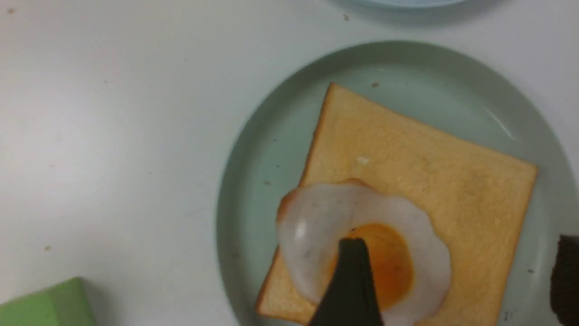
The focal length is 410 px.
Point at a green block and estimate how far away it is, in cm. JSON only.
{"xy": [45, 305], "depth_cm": 16.2}
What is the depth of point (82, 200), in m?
0.198
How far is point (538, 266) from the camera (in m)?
0.223
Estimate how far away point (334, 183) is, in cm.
19.3
